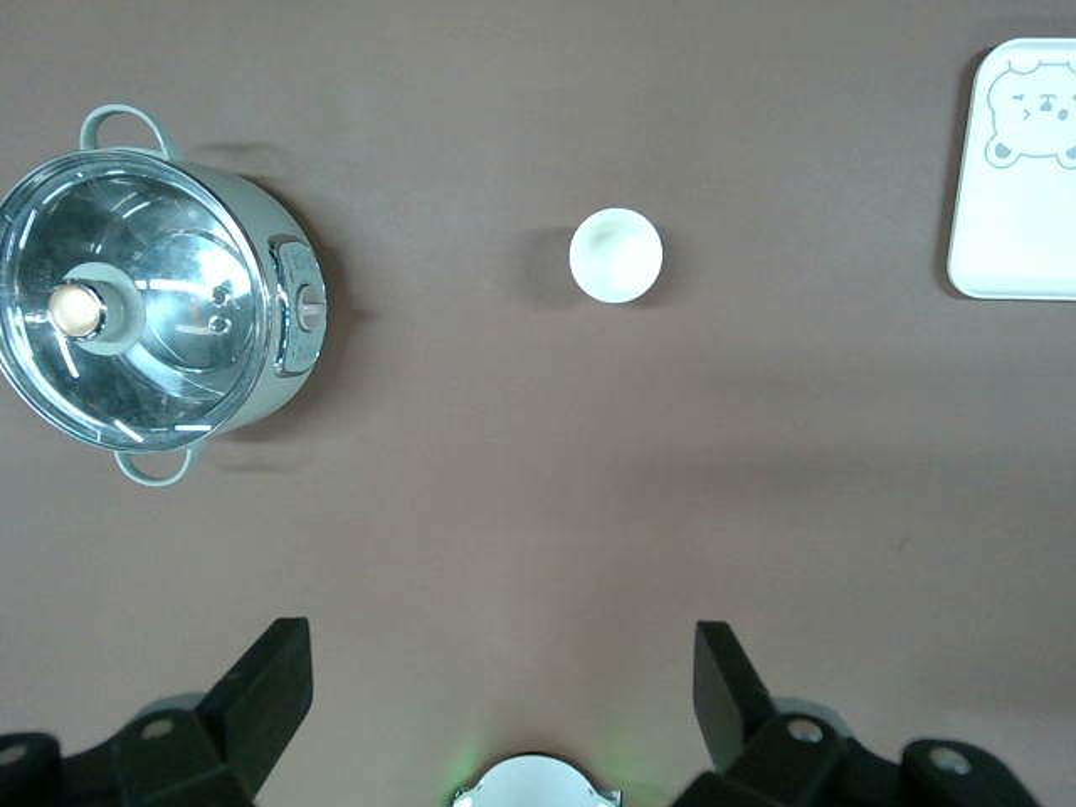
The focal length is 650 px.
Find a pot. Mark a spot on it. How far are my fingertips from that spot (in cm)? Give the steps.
Where the fingertips would meet: at (502, 657), depth ≈ 16.4 cm
Pot: at (162, 290), depth ≈ 57.3 cm
Ahead = object depth − fingertip depth = 57.3 − 16.4 = 40.9 cm
Right of the fingertips ≈ -32.7 cm
Down from the fingertips ≈ -16.9 cm
Distance = √(ahead² + right² + down²) = √(40.9² + (-32.7)² + (-16.9)²) = 55.0 cm
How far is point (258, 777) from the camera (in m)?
0.124
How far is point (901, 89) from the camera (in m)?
0.581
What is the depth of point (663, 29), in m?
0.582
